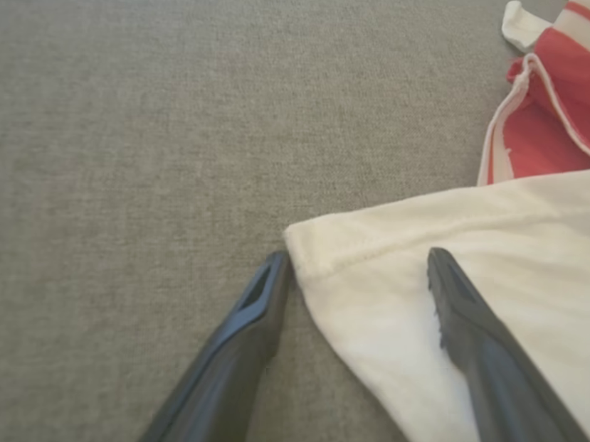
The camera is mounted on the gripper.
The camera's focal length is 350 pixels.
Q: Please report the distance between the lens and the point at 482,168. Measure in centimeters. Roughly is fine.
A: Around 12 centimeters
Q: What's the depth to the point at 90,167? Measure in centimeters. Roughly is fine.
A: Around 11 centimeters
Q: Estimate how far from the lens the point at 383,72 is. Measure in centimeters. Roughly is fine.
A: Around 15 centimeters
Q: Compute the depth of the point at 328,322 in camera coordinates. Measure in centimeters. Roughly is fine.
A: Around 10 centimeters
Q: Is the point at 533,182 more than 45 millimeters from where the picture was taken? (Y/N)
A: Y
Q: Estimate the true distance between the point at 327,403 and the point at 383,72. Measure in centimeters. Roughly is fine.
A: Around 13 centimeters
